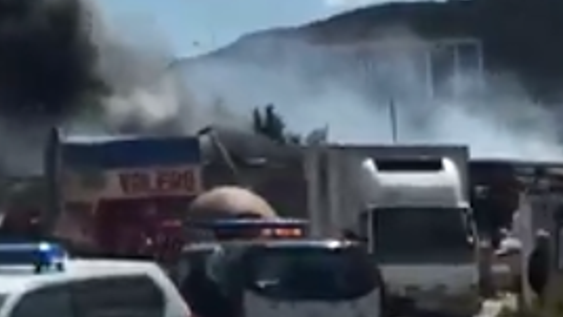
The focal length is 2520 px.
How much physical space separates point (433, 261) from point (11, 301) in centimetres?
2528

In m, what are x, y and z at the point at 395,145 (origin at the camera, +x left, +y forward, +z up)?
(-1.95, 43.10, 0.21)

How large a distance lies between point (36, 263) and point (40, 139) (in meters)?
62.6

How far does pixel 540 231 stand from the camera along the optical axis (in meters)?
35.3

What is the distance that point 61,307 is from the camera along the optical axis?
14.6 metres

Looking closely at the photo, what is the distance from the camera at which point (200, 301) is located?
24.1 meters

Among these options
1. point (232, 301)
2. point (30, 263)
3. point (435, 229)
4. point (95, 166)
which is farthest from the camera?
point (95, 166)

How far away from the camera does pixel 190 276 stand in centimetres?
2442

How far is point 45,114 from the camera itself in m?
78.0

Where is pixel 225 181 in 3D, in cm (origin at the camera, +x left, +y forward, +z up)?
(118, 5366, -49)

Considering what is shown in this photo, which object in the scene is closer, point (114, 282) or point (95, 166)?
point (114, 282)

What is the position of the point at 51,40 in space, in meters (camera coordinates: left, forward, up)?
(7.13, 78.04, 3.65)

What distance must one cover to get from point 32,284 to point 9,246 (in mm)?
1107

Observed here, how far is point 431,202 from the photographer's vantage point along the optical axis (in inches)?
1604

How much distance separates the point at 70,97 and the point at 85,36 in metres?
2.49

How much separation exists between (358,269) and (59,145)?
26.9 m

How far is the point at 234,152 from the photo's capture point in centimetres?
5947

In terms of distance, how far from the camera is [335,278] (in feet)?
78.8

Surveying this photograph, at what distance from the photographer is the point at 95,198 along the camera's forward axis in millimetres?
49657

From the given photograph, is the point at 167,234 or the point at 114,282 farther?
the point at 167,234

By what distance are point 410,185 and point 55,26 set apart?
38.4m

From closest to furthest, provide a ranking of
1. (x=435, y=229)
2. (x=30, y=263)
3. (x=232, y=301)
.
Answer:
(x=30, y=263)
(x=232, y=301)
(x=435, y=229)

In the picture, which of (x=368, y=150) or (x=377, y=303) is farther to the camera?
(x=368, y=150)
